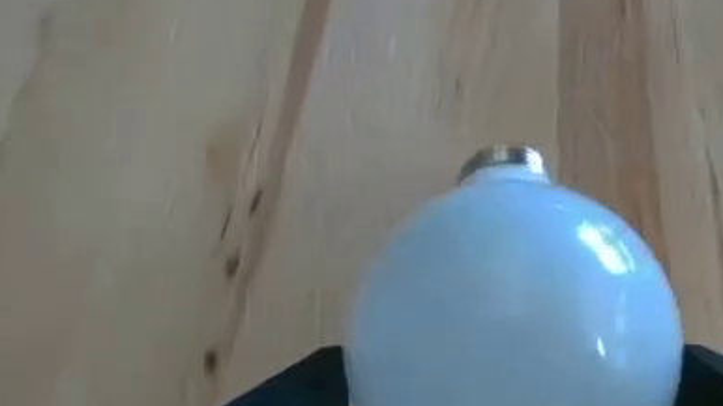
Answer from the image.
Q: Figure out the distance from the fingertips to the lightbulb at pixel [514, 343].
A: 24 mm
